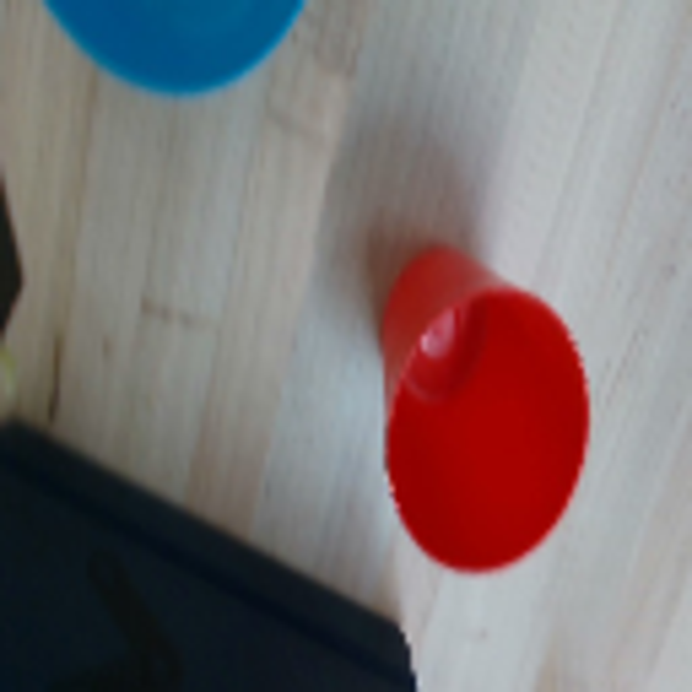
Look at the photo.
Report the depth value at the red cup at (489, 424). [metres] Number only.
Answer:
0.278
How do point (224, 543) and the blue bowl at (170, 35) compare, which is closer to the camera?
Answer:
blue bowl at (170, 35)
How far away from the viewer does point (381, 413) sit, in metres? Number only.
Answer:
0.297
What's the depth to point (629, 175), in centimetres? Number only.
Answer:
28.7
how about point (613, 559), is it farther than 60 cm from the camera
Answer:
no
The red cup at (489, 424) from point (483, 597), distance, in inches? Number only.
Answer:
3.3
